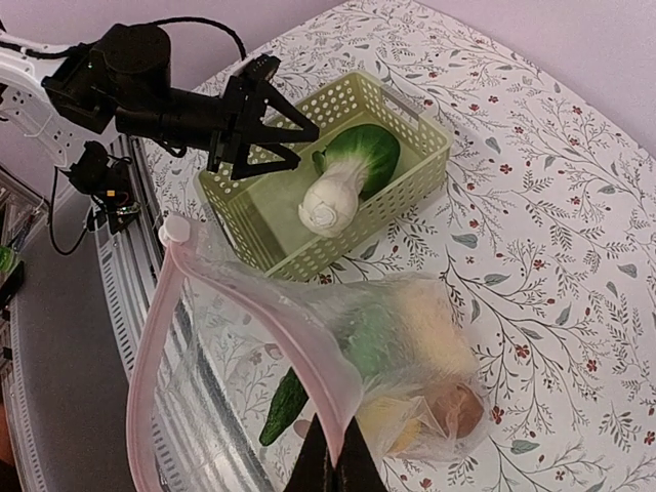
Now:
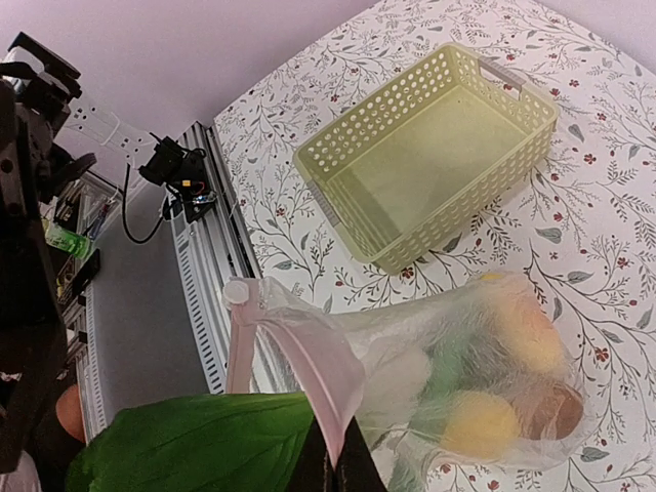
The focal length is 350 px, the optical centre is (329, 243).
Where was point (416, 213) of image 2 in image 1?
hidden
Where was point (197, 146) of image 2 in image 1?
[123, 155]
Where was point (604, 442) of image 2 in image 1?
[533, 434]
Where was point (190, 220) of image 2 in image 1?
[113, 232]
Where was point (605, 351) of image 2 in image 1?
[525, 347]
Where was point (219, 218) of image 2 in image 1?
[142, 230]
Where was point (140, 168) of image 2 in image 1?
[69, 172]
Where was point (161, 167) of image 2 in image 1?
[87, 176]
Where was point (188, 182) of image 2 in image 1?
[112, 193]
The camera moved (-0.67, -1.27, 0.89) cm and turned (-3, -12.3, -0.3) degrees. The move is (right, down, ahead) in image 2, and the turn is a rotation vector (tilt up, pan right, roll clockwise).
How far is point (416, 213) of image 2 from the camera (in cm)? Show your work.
In image 1: hidden, so can't triangulate
Depth ~ 43.8 cm
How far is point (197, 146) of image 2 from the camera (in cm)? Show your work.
In image 1: (123, 155)
Lens distortion: too large to triangulate
Depth ~ 75.8 cm
